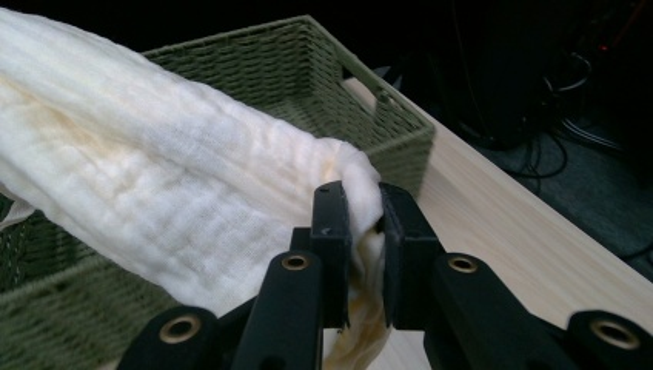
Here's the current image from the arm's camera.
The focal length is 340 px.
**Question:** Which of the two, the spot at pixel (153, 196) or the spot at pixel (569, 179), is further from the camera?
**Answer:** The spot at pixel (569, 179) is further.

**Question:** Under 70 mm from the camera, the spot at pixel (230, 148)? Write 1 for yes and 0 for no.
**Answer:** 0

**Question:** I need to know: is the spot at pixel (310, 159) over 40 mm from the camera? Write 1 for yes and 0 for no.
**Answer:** 1

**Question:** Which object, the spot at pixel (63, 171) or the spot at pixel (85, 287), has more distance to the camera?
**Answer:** The spot at pixel (85, 287) lies farther out.

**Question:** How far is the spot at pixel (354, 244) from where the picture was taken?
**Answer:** That's 87 mm.

